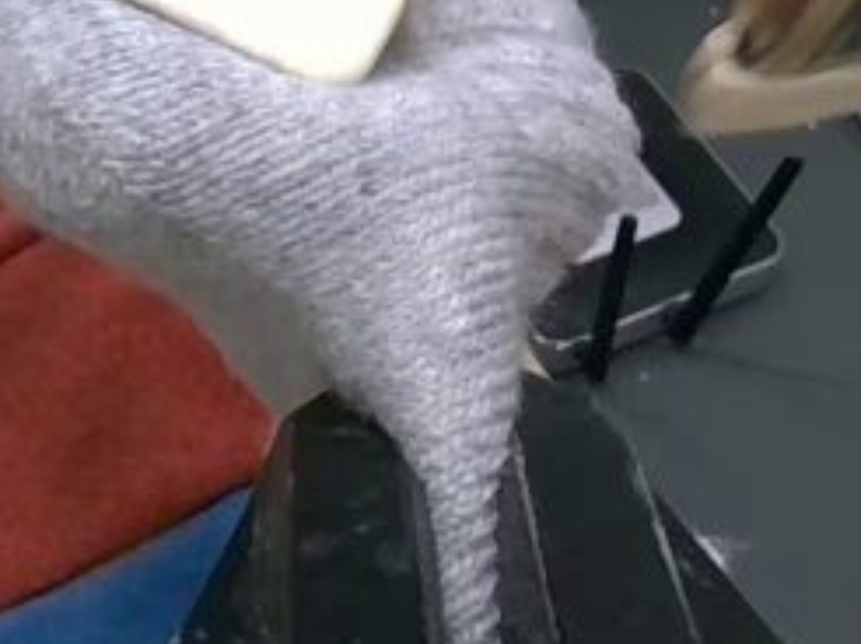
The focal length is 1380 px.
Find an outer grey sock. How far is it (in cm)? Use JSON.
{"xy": [362, 236], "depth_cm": 8.8}
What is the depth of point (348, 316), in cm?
8.6
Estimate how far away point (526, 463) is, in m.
0.075
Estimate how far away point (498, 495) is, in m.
0.076
